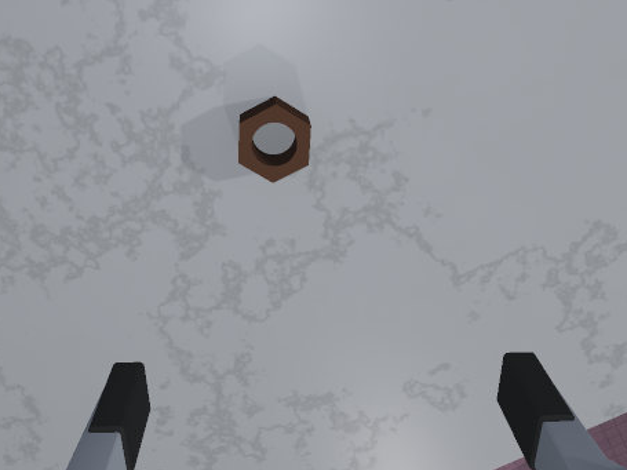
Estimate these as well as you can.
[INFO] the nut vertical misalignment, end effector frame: Up by 0.021m
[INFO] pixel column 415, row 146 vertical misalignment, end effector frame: Up by 0.023m
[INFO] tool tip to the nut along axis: 0.125m
